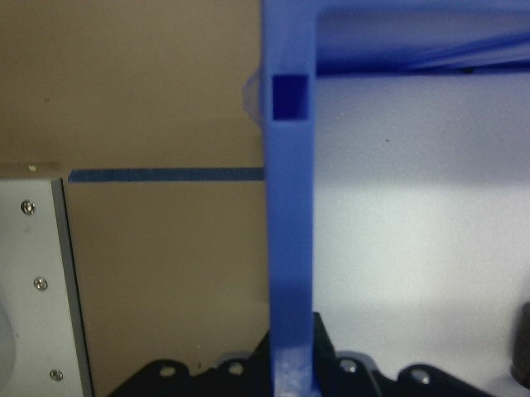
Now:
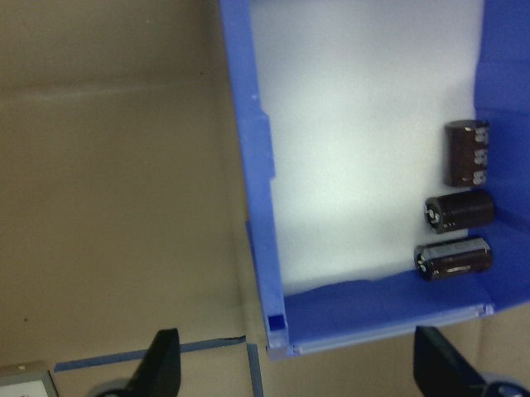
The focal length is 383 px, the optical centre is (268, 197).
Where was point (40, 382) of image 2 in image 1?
[49, 188]
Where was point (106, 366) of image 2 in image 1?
[129, 186]
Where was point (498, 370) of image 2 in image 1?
out of view
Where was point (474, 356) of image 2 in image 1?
out of view
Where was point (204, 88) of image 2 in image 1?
out of view
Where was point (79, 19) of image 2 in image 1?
out of view
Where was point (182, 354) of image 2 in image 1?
[223, 185]
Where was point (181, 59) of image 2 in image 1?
out of view
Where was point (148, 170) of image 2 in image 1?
out of view
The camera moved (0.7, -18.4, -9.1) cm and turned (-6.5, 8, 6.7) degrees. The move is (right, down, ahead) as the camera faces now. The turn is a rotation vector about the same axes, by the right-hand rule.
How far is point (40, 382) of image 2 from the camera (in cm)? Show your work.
In image 1: (49, 188)
Lens distortion: small
With the camera's turn undone = (49, 188) rotated by (6.5, -8, -6.7) degrees = (-32, 173)
Parallax in y = 173 - 382 = -209 px
Pixels from centre = 173 - 197 = -24 px
Depth = (focal length * move down - pixels from centre * move ahead) / parallax = (383 * (-18.4) - (-24) * (-9.1)) / (-209) = (-7047.2 - 218.4) / (-209) = -7265.6 / (-209) = 34.8 cm
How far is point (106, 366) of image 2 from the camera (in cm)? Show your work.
In image 1: (129, 186)
Lens distortion: small
With the camera's turn undone = (129, 186) rotated by (6.5, -8, -6.7) degrees = (61, 161)
Parallax in y = 161 - 366 = -205 px
Pixels from centre = 161 - 197 = -36 px
Depth = (focal length * move down - pixels from centre * move ahead) / parallax = (383 * (-18.4) - (-36) * (-9.1)) / (-205) = (-7047.2 - 327.6) / (-205) = -7374.8 / (-205) = 36.0 cm
